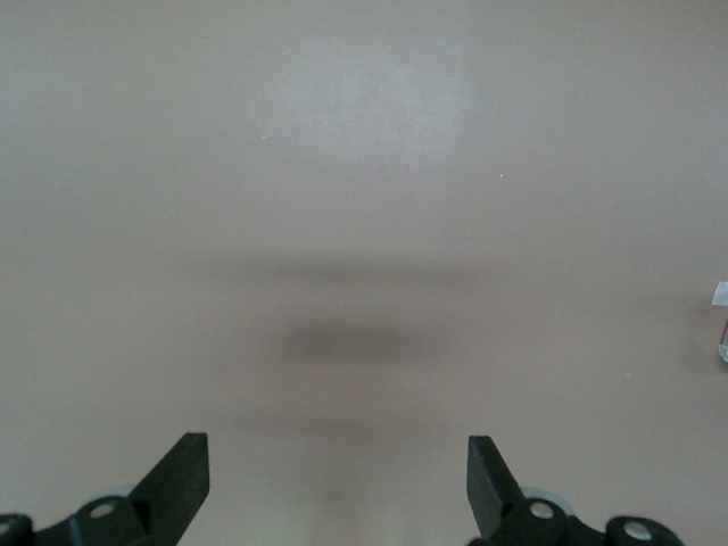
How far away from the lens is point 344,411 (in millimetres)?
581

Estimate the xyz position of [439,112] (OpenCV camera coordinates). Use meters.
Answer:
(0.081, -0.187, 0.495)

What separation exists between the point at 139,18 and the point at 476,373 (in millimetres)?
567

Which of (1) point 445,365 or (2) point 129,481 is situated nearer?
(1) point 445,365

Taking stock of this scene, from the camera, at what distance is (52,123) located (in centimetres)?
49.5

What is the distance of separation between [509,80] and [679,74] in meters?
0.19

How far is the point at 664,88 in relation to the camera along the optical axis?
1.604 ft

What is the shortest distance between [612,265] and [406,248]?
0.835 ft

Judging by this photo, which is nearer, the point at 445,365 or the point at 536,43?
the point at 536,43

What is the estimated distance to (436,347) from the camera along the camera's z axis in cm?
56.1

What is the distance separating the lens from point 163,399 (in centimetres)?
57.6

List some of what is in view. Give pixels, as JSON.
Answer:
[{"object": "box", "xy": [721, 337]}]

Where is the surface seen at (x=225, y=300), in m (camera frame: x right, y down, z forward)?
(-0.176, 0.028, 0.546)

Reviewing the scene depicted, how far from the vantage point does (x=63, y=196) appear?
0.51 m

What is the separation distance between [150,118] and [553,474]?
2.248 ft

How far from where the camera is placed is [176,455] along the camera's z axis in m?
0.13

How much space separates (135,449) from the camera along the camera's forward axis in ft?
1.95

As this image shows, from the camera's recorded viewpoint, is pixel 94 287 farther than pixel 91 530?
Yes
